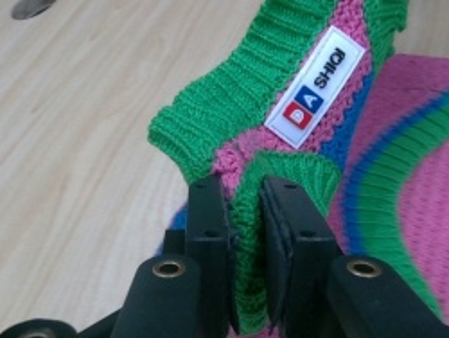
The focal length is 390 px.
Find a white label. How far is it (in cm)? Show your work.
Position in the image: (297, 114)
Edge pixels: (281, 138), (350, 37)
Span in pixels = sqrt((350 - 281)^2 + (138 - 37)^2) = 122 px
True span ≈ 3.7 cm
Depth = focal length * true span / span in pixels = 390 * 3.7 / 122 = 11.8 cm
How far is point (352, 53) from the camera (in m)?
0.123
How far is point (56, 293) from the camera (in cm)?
18.6
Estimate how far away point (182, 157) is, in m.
0.107
